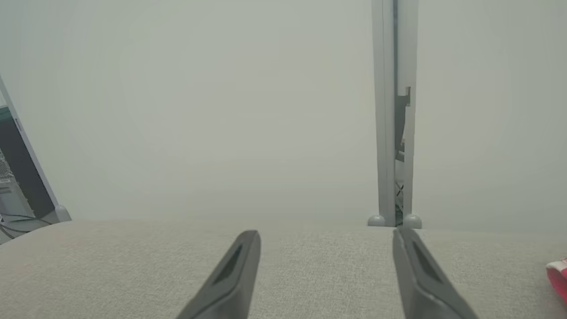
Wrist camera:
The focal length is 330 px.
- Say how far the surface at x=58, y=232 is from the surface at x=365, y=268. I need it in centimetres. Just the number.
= 49.8
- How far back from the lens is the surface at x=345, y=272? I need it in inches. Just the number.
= 12.2
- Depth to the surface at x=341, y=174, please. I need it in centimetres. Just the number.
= 68.9
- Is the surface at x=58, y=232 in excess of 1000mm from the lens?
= no
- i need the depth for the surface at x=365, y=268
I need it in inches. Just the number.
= 12.3
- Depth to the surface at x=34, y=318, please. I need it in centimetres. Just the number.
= 31.9
